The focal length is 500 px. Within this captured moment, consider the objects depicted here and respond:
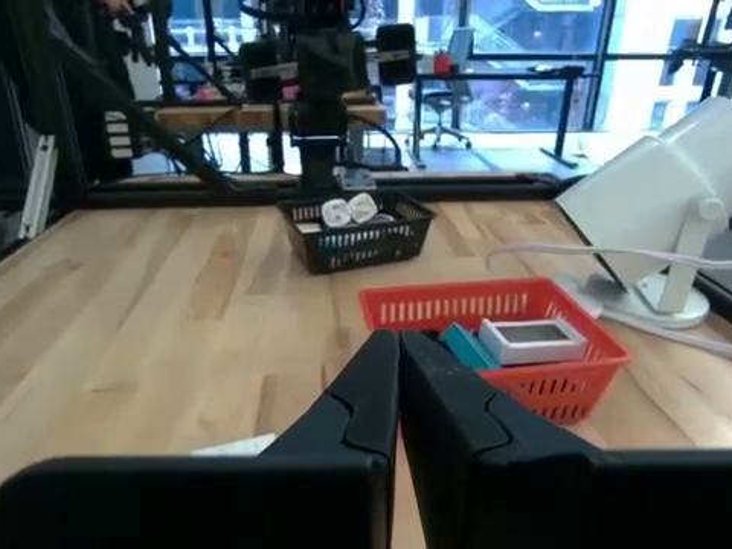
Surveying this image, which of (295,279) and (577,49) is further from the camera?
(577,49)

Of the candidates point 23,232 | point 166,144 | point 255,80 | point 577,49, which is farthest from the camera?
point 577,49

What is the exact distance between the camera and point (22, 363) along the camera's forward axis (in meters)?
0.376

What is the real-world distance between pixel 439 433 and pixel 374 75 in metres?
0.532

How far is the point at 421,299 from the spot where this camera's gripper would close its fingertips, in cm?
27.3

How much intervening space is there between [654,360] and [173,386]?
37.0cm

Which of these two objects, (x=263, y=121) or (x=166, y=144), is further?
(x=263, y=121)

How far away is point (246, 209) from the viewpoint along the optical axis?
28.21 inches

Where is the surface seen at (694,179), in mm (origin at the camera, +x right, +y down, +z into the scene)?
(256, -74, 386)

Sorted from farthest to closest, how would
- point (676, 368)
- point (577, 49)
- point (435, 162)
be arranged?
point (577, 49), point (435, 162), point (676, 368)

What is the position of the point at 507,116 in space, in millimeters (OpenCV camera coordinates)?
(1090, -1224, 3831)

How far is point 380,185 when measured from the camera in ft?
2.563

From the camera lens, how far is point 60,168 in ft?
2.237

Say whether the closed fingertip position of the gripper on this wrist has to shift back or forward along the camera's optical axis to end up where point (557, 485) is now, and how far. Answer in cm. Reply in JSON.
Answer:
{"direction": "back", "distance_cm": 6.6}

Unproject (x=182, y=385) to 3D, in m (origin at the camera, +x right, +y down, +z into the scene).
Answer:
(-0.134, 0.081, 0.359)

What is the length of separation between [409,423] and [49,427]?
1.052ft

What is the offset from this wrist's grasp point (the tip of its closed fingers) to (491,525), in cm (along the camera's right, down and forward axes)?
(0.6, 1.2, -5.2)

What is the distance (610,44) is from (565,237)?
149.09 inches

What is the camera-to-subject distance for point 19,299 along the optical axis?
1.534 feet

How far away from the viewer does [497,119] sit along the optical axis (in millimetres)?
3833

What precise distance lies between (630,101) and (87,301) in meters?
4.250

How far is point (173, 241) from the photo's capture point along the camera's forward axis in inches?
23.78

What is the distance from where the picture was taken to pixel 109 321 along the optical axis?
0.436 meters

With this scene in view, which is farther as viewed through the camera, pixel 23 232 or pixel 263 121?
pixel 263 121

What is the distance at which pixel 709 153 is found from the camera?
1.275 ft

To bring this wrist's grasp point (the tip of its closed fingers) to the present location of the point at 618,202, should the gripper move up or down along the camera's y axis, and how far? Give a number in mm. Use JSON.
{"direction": "up", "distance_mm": 78}

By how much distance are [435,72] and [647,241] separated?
3.439 meters
